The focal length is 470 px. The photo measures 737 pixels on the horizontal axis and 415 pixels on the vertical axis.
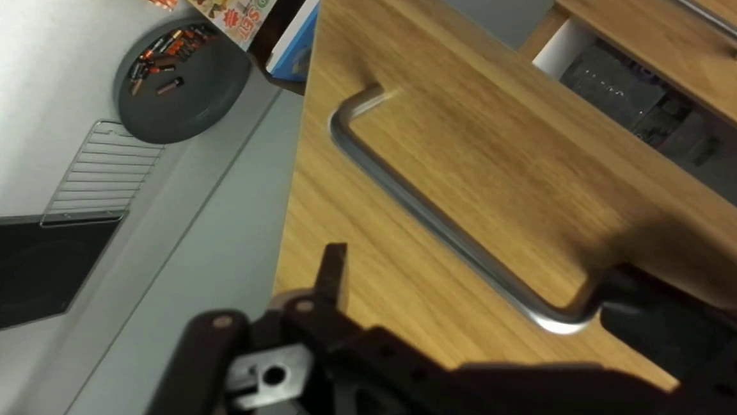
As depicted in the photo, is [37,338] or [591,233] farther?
[37,338]

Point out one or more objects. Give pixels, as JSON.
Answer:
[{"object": "door", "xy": [513, 154]}]

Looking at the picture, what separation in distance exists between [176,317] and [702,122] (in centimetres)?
100.0

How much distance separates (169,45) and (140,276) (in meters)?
0.536

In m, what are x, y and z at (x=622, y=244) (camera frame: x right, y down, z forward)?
(0.077, 0.011, 0.141)

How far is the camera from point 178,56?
31.21 inches

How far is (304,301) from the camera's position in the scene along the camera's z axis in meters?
0.117

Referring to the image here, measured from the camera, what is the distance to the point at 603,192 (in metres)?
0.136

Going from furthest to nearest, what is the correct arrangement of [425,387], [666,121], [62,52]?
[62,52] > [666,121] > [425,387]

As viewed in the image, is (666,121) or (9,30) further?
(9,30)

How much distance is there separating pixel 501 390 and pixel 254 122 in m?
0.913

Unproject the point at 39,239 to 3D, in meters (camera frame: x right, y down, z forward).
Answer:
(-0.585, 0.056, 0.853)

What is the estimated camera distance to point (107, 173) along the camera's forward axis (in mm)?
874

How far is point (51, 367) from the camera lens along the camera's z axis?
1151mm

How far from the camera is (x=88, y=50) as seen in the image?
682 millimetres

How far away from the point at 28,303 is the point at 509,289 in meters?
1.084

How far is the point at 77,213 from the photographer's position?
88.7 cm

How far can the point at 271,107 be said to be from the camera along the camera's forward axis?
3.045 feet
